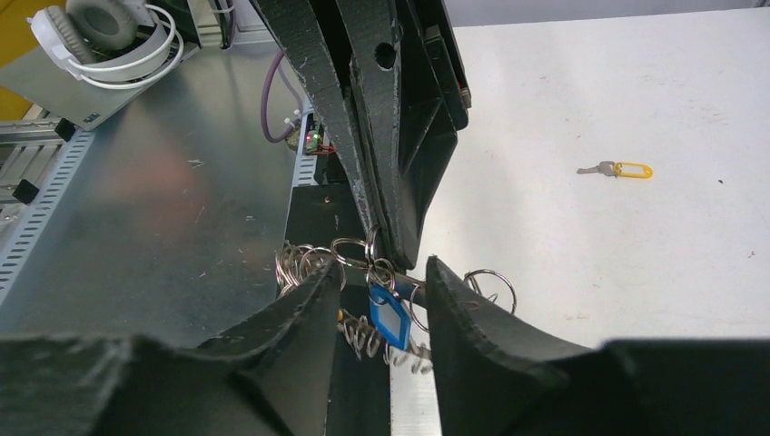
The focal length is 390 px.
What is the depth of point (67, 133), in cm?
60.7
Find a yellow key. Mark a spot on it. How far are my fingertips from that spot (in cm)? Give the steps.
Where the fingertips would meet: pixel (382, 268), depth ≈ 14.9 cm
Yellow key: pixel (626, 170), depth ≈ 50.1 cm
Ahead = object depth - fingertip depth = 50.1 - 14.9 = 35.2 cm
Right of the fingertips ≈ 31.2 cm
Down from the fingertips ≈ -8.4 cm
Distance = √(ahead² + right² + down²) = √(35.2² + 31.2² + (-8.4)²) = 47.8 cm
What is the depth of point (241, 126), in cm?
59.7
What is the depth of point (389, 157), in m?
0.148
